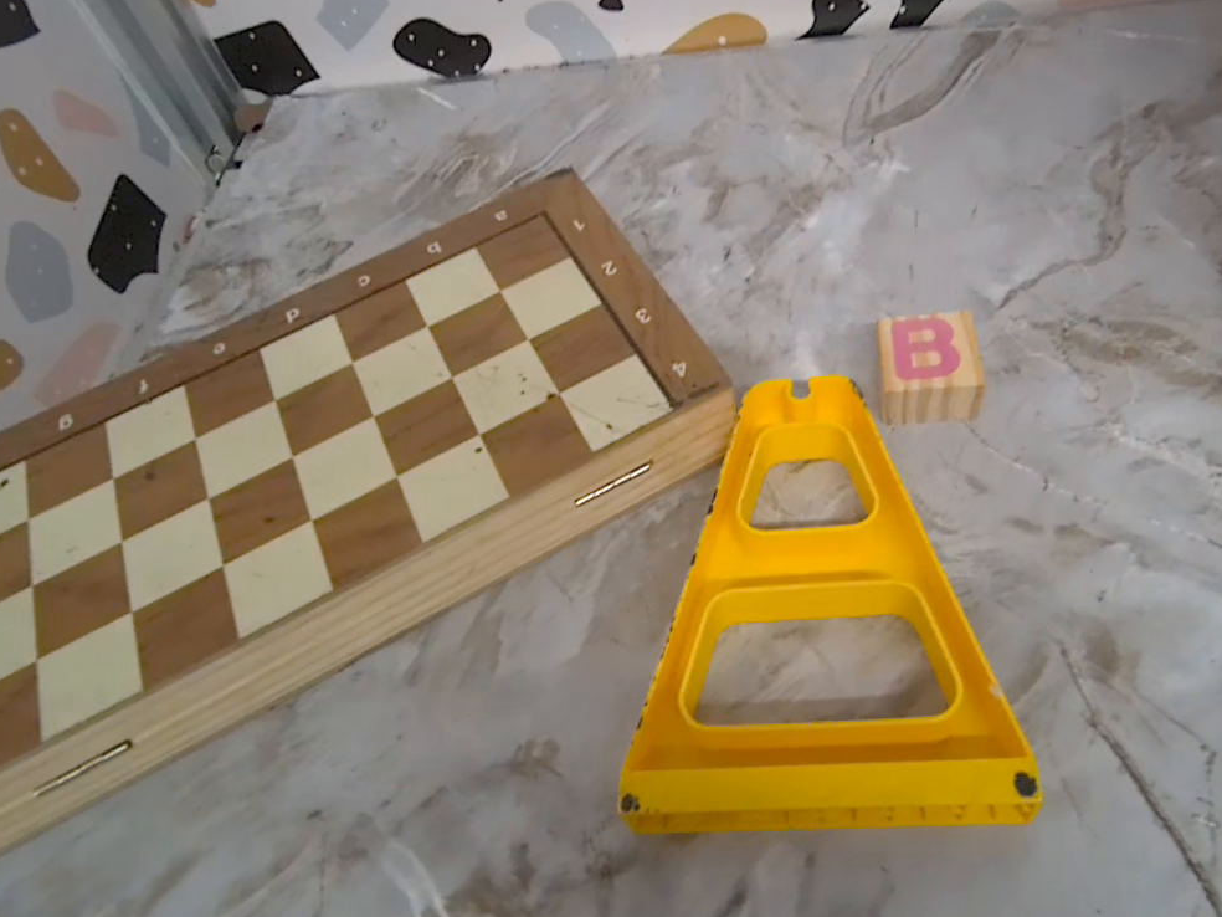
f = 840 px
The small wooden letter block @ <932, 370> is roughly 3.1 cm across.
